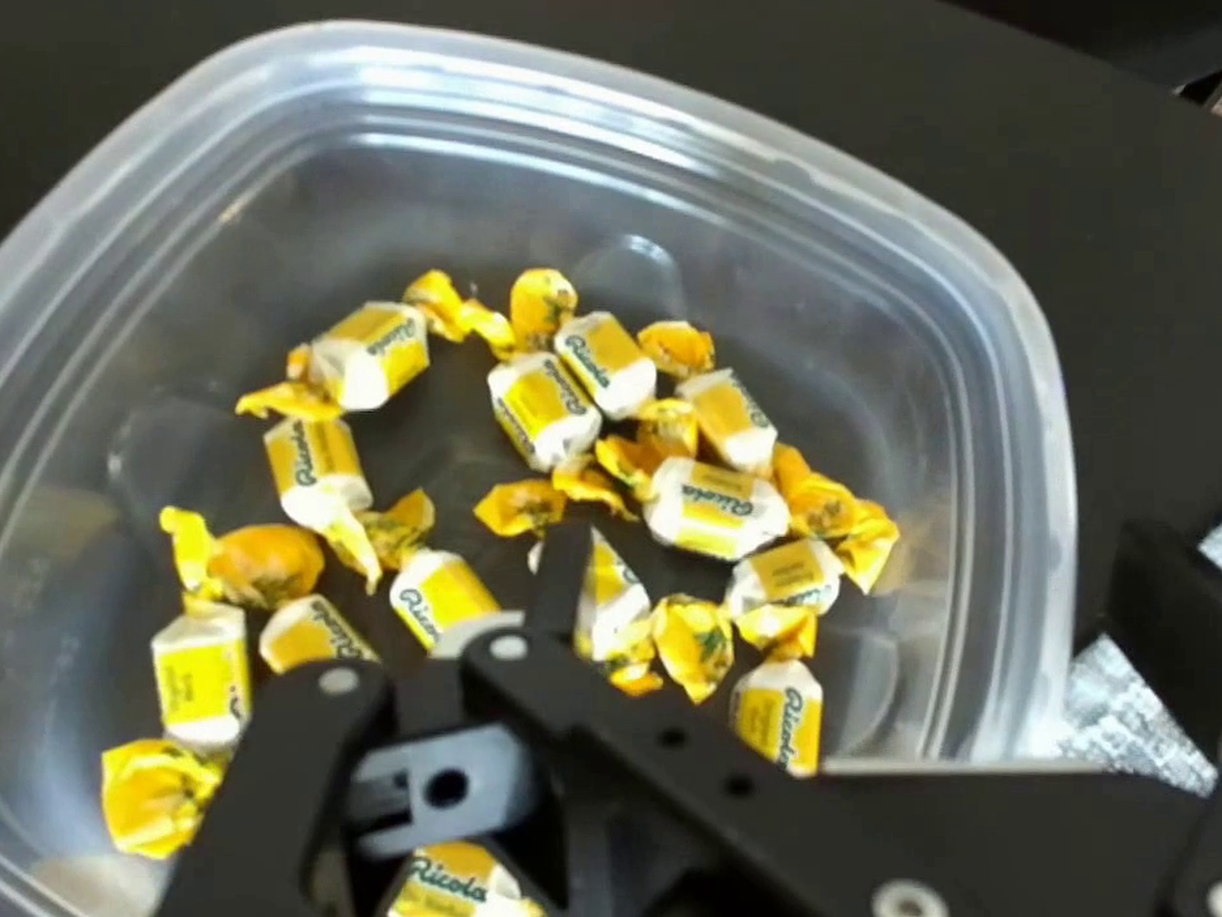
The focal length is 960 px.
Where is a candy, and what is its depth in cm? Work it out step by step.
Position in the image: (717, 514)
Edges: (651, 494), (786, 530)
Size in pixels = √((786 − 651)² + (530 − 494)²) = 140 px
Real size ≈ 2.8 cm
Distance = focal length × real size ÷ size in pixels = 960 × 2.8 ÷ 140 = 19.2 cm
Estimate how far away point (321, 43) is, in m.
0.185
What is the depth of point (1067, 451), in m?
0.178
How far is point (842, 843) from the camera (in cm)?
7.5
